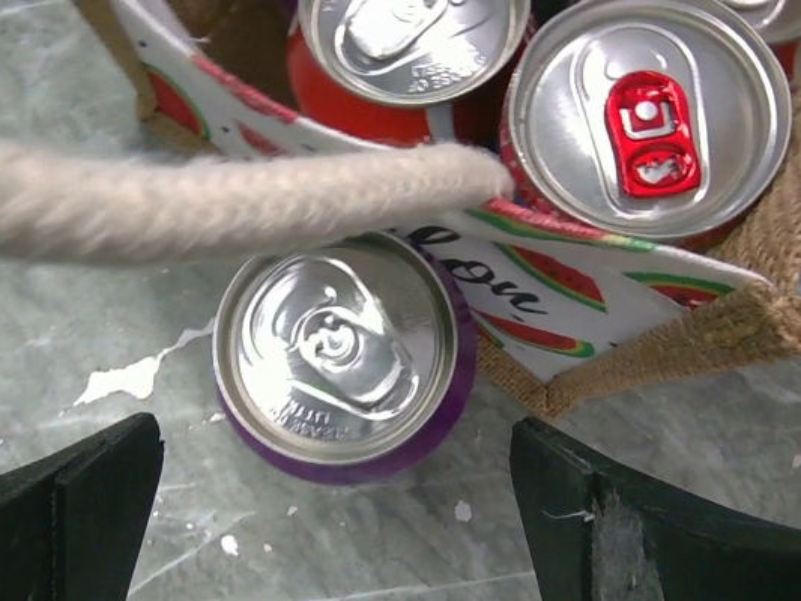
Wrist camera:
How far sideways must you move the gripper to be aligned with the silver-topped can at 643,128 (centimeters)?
5.7 right
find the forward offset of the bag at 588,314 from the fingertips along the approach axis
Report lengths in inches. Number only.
0.7
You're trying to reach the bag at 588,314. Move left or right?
right
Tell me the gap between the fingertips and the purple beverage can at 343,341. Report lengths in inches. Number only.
1.1
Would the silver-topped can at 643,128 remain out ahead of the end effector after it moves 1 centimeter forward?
yes
